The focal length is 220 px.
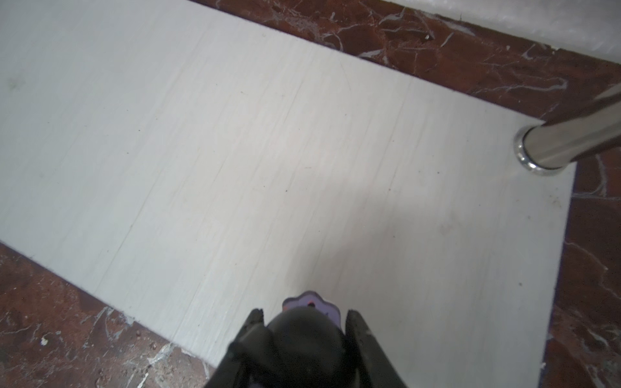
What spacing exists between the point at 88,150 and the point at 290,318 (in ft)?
0.565

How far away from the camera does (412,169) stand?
0.135 meters

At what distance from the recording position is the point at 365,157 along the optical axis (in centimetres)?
13.8

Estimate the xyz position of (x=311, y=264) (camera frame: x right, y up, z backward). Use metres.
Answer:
(0.006, -0.037, -0.125)

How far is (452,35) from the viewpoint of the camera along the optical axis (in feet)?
0.756

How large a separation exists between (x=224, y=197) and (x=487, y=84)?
266 mm

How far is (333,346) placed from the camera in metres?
0.071

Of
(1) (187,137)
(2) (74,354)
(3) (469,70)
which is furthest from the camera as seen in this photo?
(3) (469,70)

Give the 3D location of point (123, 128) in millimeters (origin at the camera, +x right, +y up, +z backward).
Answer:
(-122, 43, -150)

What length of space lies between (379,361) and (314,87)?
144mm

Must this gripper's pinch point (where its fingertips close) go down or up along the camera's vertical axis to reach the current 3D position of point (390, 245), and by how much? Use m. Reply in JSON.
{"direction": "up", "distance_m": 0.023}

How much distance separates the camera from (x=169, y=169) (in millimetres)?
142

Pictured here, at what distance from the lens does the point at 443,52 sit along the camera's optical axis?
0.226 metres

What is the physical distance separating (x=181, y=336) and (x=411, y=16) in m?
0.336

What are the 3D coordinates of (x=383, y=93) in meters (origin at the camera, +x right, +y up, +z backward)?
(0.055, 0.064, -0.147)

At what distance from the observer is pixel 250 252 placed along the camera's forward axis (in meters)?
0.128

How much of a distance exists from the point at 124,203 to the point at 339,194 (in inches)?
5.31

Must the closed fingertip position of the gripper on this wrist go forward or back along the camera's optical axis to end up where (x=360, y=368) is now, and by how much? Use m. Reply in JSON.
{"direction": "back", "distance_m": 0.028}

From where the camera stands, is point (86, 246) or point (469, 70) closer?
point (86, 246)

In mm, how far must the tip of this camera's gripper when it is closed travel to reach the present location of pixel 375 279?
50

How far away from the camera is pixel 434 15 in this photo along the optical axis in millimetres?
238

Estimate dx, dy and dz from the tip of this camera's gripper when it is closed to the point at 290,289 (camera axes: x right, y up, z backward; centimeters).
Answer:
(-0.5, 0.1, -2.8)

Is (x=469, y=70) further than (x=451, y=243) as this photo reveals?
Yes

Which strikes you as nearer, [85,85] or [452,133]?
[452,133]

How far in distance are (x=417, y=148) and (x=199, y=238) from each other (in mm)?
143

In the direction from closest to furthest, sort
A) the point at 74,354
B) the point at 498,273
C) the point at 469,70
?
the point at 498,273, the point at 74,354, the point at 469,70

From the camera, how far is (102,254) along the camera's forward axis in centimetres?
13.3
